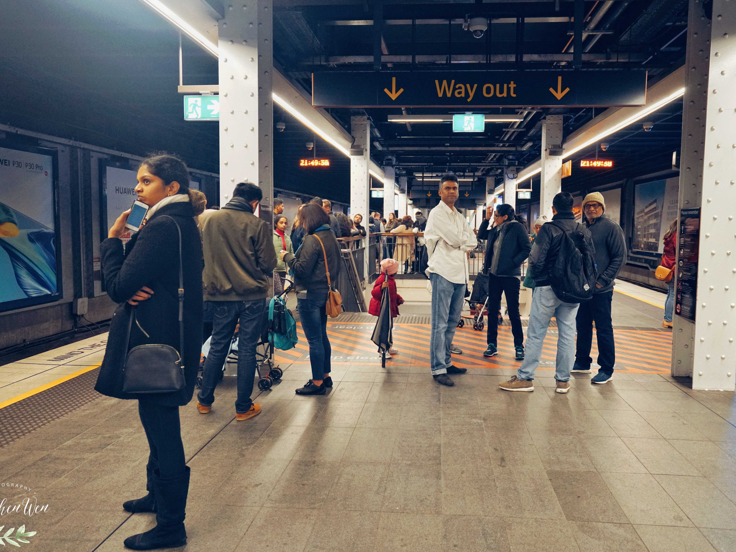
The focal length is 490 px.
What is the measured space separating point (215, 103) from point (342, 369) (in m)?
3.27

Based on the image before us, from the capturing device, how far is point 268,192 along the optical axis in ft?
17.4

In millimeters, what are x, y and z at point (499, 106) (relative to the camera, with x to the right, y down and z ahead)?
(1479, -1905, 5425)

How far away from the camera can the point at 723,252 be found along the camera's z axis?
442cm

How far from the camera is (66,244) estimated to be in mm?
7572

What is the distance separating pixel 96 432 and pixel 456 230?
11.1 feet

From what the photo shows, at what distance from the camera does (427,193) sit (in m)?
33.5

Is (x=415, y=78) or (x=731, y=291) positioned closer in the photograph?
(x=731, y=291)

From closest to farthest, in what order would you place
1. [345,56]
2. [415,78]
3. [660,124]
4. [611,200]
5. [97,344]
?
[415,78] < [97,344] < [345,56] < [660,124] < [611,200]

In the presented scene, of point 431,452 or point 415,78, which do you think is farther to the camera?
point 415,78

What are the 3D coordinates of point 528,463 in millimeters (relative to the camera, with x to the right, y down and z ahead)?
(1027, 1196, 3090)

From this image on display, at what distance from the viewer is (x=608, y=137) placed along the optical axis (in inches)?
524

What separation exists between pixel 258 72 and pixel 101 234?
469 centimetres

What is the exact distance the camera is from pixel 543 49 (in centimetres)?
861

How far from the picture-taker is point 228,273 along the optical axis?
12.5ft

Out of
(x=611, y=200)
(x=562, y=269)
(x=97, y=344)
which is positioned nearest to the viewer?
(x=562, y=269)

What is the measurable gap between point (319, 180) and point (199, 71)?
50.8ft

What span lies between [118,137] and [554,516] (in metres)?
8.67

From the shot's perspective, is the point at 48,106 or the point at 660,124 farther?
the point at 660,124

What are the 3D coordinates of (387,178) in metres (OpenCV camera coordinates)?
(0.85, -4.14, 20.71)

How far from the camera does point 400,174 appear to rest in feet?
86.9

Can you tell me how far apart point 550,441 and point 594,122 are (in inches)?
377

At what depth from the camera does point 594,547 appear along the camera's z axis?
2.26m
